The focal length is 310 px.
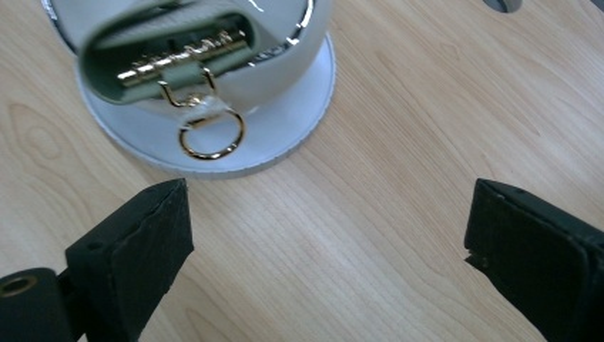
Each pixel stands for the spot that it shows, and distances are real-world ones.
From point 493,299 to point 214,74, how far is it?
22.6 cm

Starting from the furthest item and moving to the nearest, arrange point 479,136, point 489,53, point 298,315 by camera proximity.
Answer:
point 489,53 > point 479,136 > point 298,315

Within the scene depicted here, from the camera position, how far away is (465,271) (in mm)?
211

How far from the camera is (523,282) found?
7.4 centimetres

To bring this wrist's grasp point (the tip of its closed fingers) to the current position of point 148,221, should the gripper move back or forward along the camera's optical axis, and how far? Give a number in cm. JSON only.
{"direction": "back", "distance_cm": 4.2}

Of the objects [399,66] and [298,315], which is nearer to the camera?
[298,315]

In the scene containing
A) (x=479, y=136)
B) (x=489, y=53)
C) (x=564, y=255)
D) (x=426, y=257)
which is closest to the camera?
(x=564, y=255)

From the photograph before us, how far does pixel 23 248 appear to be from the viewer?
169 mm

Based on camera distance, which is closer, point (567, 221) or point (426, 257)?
point (567, 221)

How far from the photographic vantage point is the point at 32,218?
0.569 feet

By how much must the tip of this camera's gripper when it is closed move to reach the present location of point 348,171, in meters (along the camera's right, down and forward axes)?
(0.024, -0.008, 0.104)

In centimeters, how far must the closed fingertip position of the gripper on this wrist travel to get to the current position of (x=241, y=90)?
5.6

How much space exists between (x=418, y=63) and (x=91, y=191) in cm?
25.4

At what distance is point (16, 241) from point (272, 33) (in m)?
0.18

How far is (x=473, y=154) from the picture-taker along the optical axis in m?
0.24

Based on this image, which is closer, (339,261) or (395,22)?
(339,261)

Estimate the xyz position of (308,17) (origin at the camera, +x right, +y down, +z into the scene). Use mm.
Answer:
(3, -64, 128)

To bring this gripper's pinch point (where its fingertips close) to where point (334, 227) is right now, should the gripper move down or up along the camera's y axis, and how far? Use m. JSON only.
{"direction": "down", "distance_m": 0.028}

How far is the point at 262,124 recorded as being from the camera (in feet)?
0.66

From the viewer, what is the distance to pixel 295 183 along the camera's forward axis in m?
0.21

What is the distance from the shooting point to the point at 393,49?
0.26m

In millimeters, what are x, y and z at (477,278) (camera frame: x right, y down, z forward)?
(122, 74, 212)

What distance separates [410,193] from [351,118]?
0.07 m

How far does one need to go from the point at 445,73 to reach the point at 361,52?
0.244ft

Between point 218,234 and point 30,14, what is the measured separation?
0.639 feet

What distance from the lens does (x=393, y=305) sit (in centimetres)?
19.6

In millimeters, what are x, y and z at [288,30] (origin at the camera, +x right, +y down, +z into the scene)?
(-5, -59, 129)
